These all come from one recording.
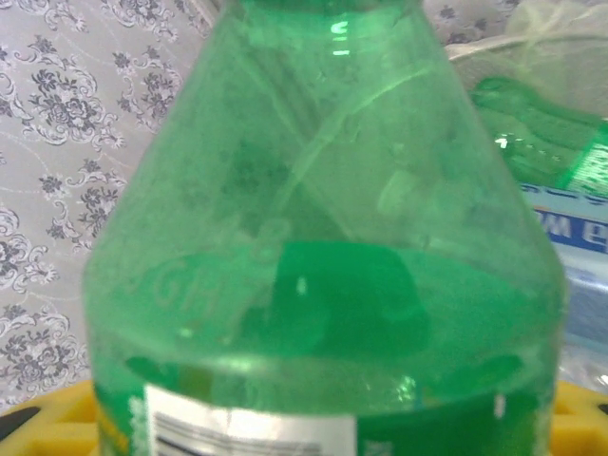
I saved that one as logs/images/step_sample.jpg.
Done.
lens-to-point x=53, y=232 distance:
26.7 centimeters.
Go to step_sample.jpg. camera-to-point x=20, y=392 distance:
25.7 centimeters.
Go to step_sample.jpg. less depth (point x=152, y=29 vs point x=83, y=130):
Point x=83, y=130.
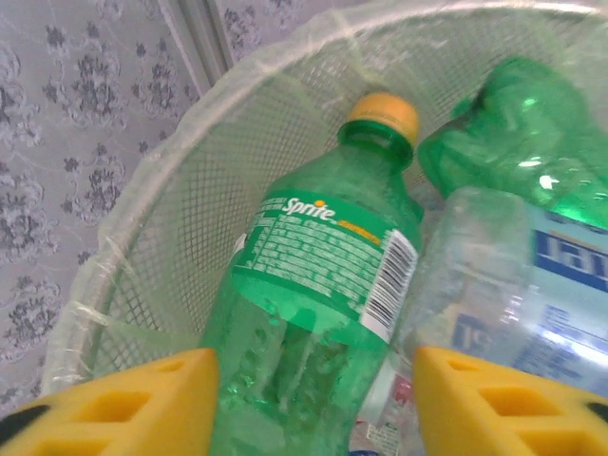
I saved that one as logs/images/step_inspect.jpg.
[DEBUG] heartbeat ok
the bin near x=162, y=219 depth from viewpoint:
11.1 centimeters.
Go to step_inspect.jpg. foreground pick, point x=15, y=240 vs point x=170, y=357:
Point x=170, y=357.
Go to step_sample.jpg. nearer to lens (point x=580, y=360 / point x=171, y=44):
Point x=580, y=360.
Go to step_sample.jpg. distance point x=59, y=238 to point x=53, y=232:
0.6 centimeters.
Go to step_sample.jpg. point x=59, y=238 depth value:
27.1 centimeters.
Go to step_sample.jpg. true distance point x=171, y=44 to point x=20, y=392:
30.5 centimeters.
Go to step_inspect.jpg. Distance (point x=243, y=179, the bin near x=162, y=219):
3.8 centimeters.
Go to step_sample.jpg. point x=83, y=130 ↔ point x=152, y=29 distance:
11.4 centimeters.
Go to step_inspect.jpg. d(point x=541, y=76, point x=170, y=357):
15.7 centimeters.
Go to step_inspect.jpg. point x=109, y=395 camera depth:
7.0 centimeters.
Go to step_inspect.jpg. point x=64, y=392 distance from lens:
6.8 centimeters.
